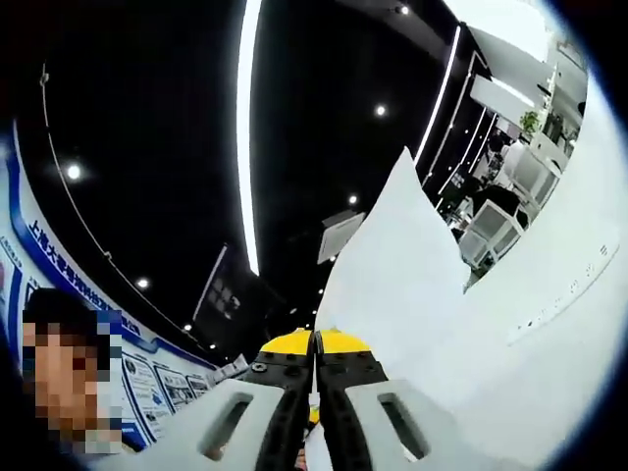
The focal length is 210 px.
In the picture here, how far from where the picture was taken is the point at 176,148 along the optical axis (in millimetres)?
1536

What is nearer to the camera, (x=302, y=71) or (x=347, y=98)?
(x=302, y=71)

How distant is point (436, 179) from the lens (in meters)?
5.252

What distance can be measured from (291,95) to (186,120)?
1071 millimetres

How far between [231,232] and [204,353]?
151.70 inches

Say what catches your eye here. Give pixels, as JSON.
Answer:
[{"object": "white sheet", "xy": [402, 285]}, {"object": "worktop", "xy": [549, 324]}]

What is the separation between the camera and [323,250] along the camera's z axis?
3.732 metres

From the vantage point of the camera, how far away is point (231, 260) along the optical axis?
0.836 meters

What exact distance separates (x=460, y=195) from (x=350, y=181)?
174.2 cm

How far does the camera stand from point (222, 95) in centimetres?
143.5

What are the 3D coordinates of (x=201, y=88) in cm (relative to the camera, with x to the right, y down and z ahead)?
(-99.0, -131.3, 125.2)

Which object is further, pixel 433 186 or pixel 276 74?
pixel 433 186

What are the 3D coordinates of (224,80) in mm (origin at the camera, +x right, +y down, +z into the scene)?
(-810, -1414, 1319)

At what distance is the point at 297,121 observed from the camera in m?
2.021

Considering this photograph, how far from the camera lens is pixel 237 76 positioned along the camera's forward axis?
1098 mm

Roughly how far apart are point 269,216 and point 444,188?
8.097ft

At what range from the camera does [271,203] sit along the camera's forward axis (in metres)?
2.673

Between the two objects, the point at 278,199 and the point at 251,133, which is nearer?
the point at 251,133
